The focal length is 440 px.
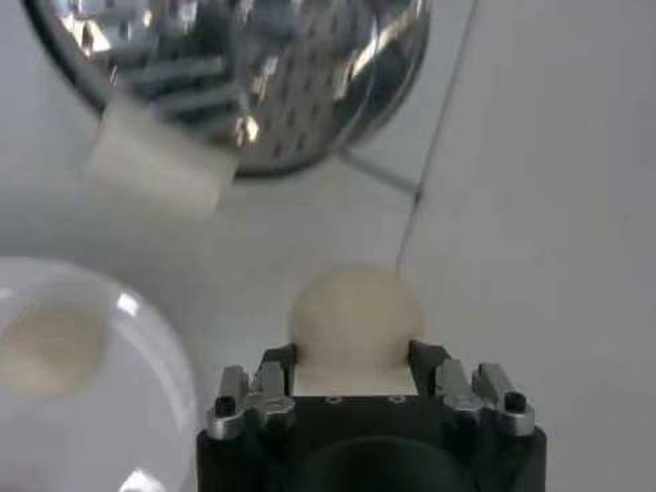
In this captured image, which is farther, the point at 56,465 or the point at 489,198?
the point at 489,198

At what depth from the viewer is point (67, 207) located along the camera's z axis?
0.431 metres

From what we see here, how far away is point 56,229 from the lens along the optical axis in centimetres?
42.5

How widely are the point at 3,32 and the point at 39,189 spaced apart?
14.5 cm

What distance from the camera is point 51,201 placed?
1.393 feet

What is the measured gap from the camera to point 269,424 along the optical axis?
152mm

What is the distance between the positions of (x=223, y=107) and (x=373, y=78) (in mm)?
122

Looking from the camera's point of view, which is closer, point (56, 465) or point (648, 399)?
point (56, 465)

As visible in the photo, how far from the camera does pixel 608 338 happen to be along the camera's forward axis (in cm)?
77.6

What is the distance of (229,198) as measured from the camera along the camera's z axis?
50.7 centimetres

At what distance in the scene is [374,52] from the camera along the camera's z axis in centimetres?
36.9

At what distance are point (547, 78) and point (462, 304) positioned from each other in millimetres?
402

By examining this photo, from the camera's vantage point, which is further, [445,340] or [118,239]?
[445,340]

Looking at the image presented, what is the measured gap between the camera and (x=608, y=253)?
0.787m

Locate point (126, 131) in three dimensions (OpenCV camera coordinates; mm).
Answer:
(-124, -70, 274)

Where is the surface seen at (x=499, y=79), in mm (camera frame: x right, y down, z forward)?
(262, -254, 672)

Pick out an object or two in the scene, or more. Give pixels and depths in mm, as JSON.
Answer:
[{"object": "steamer", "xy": [266, 72], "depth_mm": 364}]

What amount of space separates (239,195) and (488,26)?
1.551ft
